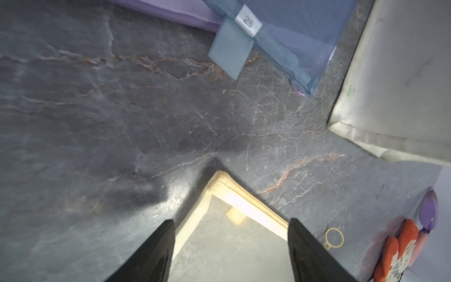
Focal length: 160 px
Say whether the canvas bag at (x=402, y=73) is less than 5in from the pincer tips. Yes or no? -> No.
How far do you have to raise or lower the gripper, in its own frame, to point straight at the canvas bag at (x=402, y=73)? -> 2.9in up.
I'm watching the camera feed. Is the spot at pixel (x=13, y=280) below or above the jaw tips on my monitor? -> Below.
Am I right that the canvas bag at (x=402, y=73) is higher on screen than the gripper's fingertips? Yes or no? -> Yes.
